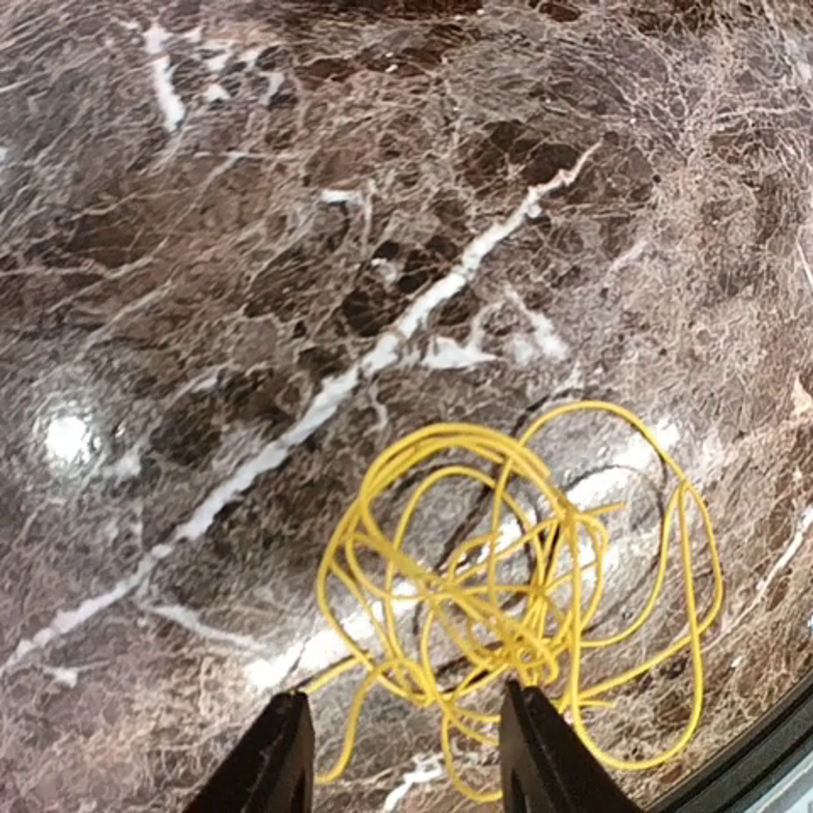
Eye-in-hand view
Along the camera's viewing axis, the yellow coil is 168 mm out.
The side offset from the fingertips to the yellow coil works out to 40 mm to the right.
